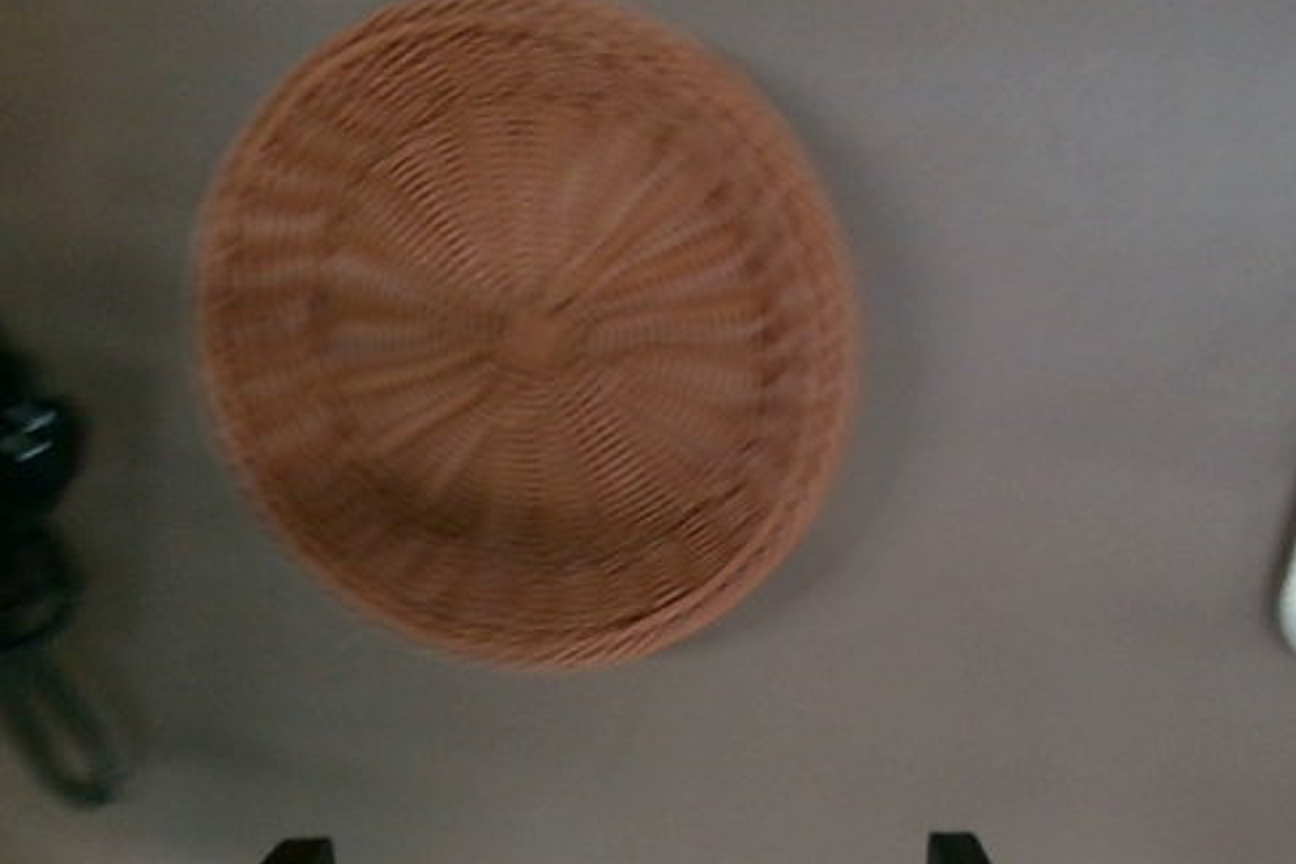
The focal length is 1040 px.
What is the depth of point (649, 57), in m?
0.41
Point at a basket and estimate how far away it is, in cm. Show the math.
Location: (529, 326)
Edge pixels: (196, 328), (857, 328)
Span in pixels = 857 - 196 = 661 px
Real span ≈ 29.4 cm
Depth = focal length * real span / span in pixels = 1040 * 29.4 / 661 = 46.3 cm
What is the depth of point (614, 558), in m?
0.50
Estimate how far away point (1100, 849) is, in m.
0.53
